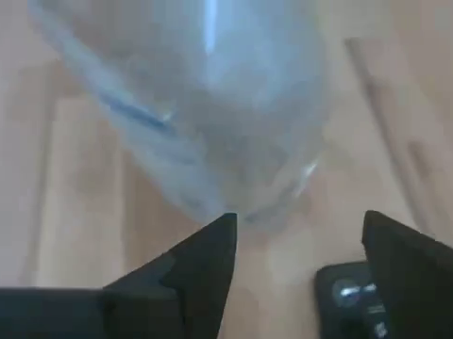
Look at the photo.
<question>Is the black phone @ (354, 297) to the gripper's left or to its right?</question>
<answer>right</answer>
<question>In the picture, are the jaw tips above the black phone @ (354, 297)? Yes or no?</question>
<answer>Yes.</answer>
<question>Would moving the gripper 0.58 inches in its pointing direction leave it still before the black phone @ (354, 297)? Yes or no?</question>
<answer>Yes.</answer>
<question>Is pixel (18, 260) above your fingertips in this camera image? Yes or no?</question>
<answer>No.</answer>
